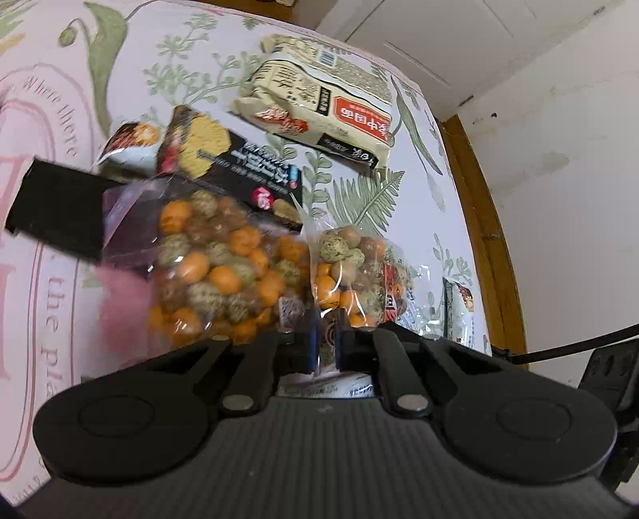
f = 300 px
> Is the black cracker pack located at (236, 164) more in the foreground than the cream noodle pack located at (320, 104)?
yes
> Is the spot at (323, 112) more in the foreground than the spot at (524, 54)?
yes
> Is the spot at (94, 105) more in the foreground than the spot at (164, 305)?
no
